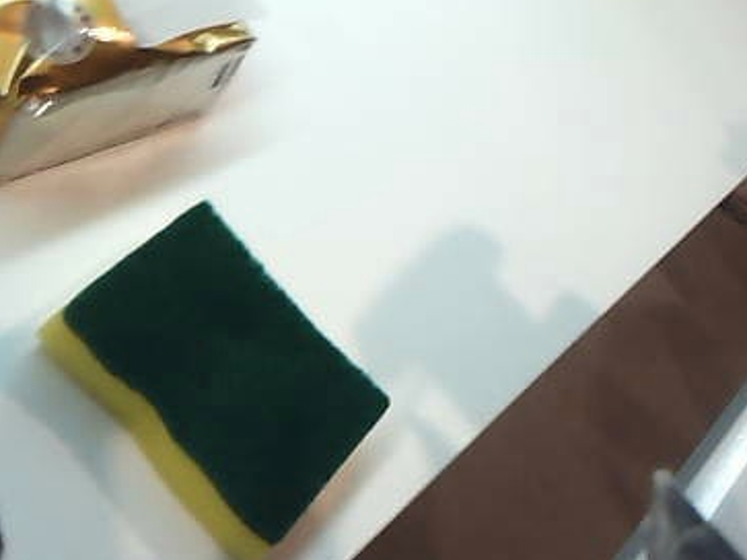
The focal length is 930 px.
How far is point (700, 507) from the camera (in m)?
0.449
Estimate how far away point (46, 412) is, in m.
0.303
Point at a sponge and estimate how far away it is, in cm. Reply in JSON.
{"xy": [243, 408], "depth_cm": 30.9}
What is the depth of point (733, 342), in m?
1.814
